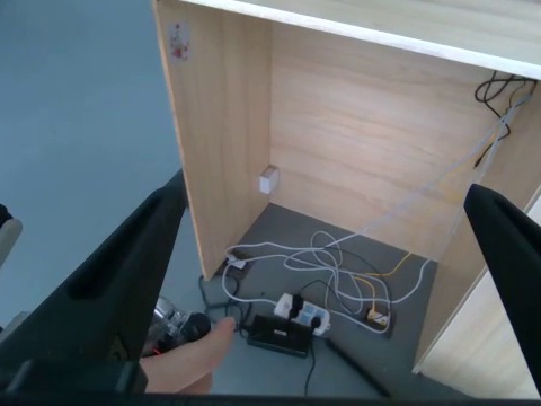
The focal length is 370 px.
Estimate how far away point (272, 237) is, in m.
1.374
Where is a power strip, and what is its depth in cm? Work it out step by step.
Location: (303, 309)
Opposite edges: (278, 301), (330, 327)
Size in pixels = √((330 - 278)² + (327 - 301)²) = 58 px
Actual size ≈ 18.1 cm
Distance = focal length · actual size / size in pixels = 370 · 18.1 / 58 = 115.5 cm
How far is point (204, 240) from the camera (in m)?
1.124
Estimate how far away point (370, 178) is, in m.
1.238
